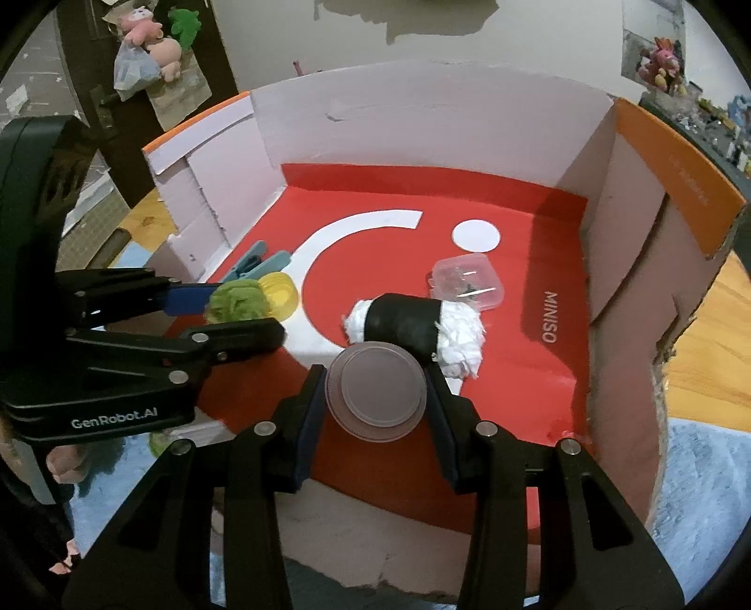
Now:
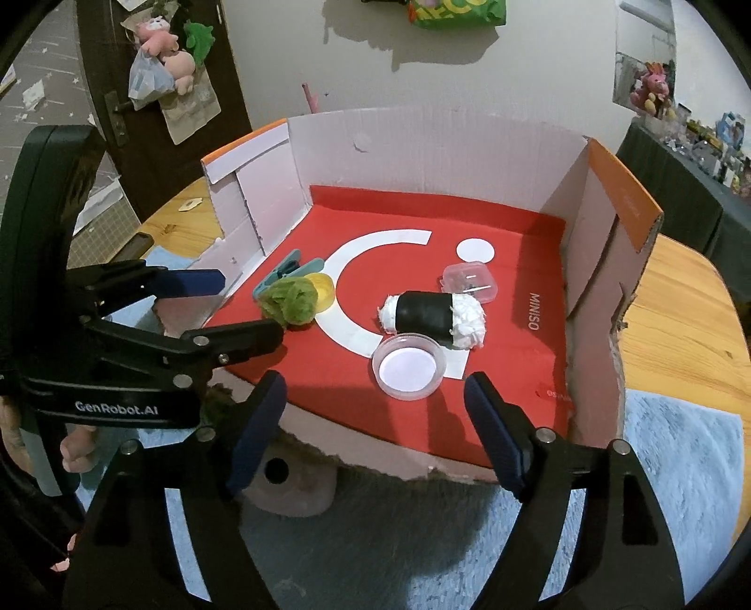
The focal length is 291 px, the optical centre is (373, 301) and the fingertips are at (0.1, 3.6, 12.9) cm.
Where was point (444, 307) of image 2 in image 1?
[428, 321]
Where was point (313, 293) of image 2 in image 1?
[260, 299]
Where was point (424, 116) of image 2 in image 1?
[411, 73]
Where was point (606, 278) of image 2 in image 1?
[648, 278]
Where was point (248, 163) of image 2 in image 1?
[201, 145]
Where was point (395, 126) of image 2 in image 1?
[373, 87]
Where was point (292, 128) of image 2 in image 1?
[256, 100]
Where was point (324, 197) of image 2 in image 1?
[298, 176]
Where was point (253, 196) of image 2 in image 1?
[211, 183]
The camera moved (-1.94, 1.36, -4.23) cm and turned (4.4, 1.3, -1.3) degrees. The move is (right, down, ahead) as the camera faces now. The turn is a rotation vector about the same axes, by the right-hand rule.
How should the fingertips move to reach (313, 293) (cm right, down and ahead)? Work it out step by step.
Match in image 1: (260, 299)
Lens distortion: small
With the camera's turn undone = (260, 299) rotated by (-4.4, -1.3, 1.3) degrees = (252, 319)
Parallax in x = 252 - 313 = -61 px
Pixels from centre = 252 - 373 = -121 px
Depth = (focal length · move right - pixels from centre · move ahead) / parallax = (291 · (-1.94) - (-121) · (-4.23)) / (-61) = (-564.54 - 511.83) / (-61) = -1076.37 / (-61) = 17.6 cm
Right of the camera = (x - centre x) · depth / focal length = (313 - 373) · 17.6 / 291 = -3.6 cm
Down from the camera = (y - centre y) · depth / focal length = (293 - 301) · 17.6 / 291 = -0.5 cm
Offset = (right, down, depth) - fingertips = (-3.6, -0.5, 17.6) - (0.1, 3.6, 12.9) = (-3.7, -4.1, 4.7) cm
Would closing now pinch that exact spot? no
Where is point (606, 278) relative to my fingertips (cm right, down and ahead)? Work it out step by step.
Match in image 1: (648, 278)
Lens distortion: too large to triangulate
Depth by eye ≈ 12.2 cm
Right of the camera ≈ 12.8 cm
Down from the camera ≈ -1.3 cm
Offset = (right, down, depth) - fingertips = (12.8, -1.3, 12.2) - (0.1, 3.6, 12.9) = (12.7, -4.9, -0.7) cm
Would closing now pinch that exact spot? no
